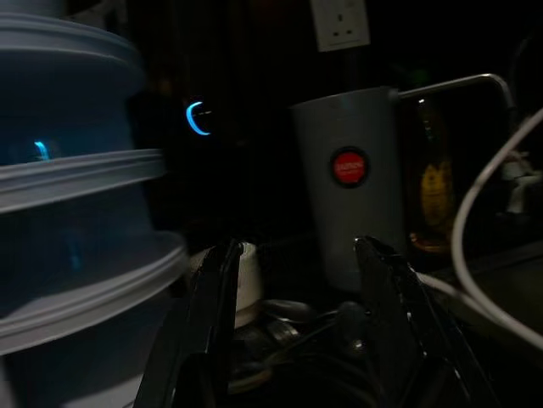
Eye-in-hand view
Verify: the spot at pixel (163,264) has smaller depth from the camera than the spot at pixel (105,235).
Yes.
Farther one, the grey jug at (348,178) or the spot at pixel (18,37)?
The grey jug at (348,178).
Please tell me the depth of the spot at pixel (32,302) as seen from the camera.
10.5 in.
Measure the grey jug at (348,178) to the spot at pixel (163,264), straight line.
8.4 in.
